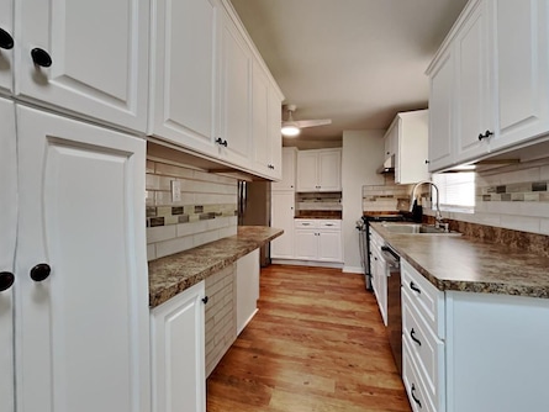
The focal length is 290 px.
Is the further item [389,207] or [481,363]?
[389,207]

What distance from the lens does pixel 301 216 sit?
5.34 meters

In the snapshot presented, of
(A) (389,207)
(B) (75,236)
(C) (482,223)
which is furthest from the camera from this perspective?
(A) (389,207)

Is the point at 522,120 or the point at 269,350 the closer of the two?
the point at 522,120

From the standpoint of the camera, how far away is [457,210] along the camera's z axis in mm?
2572

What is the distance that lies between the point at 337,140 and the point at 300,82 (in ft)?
8.57

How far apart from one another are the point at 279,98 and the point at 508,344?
7.35ft

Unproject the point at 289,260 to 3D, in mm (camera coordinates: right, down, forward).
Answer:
(257, 982, 5207)

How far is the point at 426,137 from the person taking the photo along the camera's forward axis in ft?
11.1

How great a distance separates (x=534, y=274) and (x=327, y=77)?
7.51 feet

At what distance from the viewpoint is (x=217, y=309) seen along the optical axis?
79.9 inches

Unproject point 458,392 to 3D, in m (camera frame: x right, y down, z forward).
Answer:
(0.70, 0.71, 1.12)

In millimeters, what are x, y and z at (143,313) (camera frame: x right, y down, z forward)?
(-383, 314, 845)

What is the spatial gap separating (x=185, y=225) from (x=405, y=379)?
160cm

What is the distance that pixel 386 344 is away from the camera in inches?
92.6

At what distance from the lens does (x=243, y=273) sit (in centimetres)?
255

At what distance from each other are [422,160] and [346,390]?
265 cm

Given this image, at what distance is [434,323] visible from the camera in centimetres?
119

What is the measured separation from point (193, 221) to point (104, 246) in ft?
3.04

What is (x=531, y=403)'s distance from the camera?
105cm

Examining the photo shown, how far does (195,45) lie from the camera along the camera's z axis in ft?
3.97

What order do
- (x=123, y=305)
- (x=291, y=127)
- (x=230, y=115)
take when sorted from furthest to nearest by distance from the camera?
(x=291, y=127), (x=230, y=115), (x=123, y=305)
